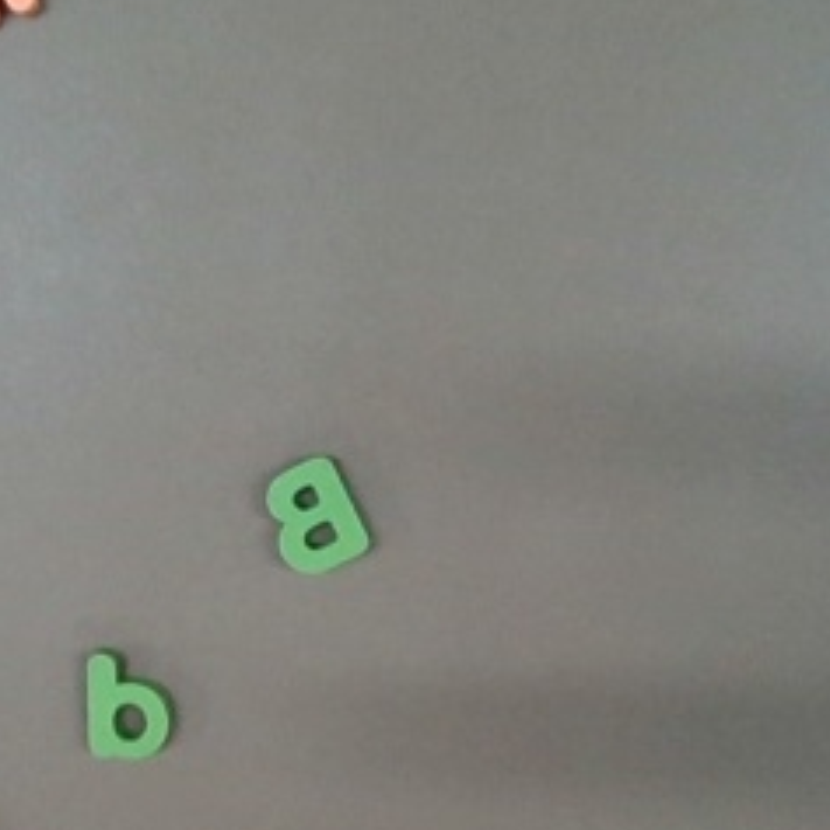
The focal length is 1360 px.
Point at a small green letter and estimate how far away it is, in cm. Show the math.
Pixel: (313, 506)
Opposite edges: (287, 468), (336, 565)
Apparent span = √((336 − 287)² + (565 − 468)²) = 109 px
Real span ≈ 3.1 cm
Distance = focal length × real span / apparent span = 1360 × 3.1 / 109 = 38.7 cm
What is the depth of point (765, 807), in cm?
41.6
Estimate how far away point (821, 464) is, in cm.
39.3
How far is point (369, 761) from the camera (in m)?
0.418
